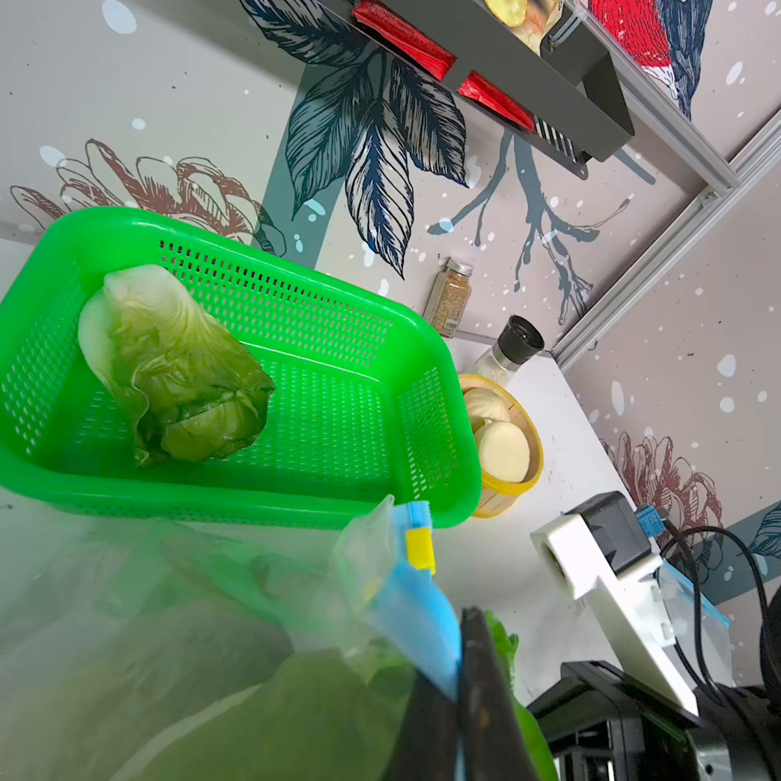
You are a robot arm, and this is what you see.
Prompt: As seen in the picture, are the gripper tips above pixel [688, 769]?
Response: Yes.

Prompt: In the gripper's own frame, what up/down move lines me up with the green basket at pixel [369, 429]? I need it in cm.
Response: Down 19.4 cm.

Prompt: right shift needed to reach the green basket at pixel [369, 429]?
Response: No.

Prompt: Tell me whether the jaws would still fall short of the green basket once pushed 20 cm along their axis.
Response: Yes.

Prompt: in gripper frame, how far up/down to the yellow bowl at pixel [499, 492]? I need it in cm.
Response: Down 24.4 cm.

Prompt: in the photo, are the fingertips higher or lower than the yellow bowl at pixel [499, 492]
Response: Lower.

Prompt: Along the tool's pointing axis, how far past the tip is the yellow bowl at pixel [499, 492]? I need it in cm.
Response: 33.2 cm.

